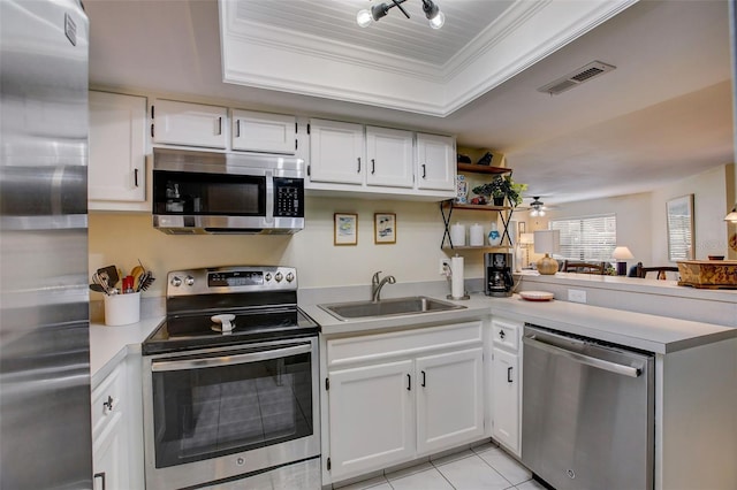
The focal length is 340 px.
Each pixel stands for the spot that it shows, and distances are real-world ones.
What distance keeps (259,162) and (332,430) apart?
4.85ft

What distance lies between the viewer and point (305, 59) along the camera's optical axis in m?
1.85

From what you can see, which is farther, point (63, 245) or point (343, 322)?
point (343, 322)

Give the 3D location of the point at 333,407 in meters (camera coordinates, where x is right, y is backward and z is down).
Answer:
(-0.18, -1.77, 0.85)

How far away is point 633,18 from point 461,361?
181 cm

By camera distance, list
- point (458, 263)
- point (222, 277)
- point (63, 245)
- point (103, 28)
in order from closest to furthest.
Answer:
point (63, 245)
point (103, 28)
point (222, 277)
point (458, 263)

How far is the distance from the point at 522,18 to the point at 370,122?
0.99 meters

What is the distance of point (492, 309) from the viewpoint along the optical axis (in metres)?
2.16

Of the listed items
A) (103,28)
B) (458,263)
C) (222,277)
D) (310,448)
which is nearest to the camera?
(103,28)

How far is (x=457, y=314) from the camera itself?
6.76 feet

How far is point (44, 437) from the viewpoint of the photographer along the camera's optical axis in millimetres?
406

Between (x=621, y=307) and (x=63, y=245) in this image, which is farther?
(x=621, y=307)

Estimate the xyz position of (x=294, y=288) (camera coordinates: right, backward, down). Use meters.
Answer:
(-0.48, -2.21, 0.28)

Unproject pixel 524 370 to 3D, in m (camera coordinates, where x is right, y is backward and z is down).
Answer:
(0.88, -1.92, 0.71)

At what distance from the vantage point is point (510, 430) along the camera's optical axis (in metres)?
2.03

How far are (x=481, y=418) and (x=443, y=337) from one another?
0.61 meters

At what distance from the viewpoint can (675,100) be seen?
2.58 metres

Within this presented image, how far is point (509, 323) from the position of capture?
204 cm

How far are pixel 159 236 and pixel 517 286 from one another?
2.58 meters

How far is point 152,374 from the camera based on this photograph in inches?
57.8

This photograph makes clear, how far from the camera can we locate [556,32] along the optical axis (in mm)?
1428

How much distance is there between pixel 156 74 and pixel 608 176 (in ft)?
20.5

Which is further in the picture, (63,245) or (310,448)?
(310,448)
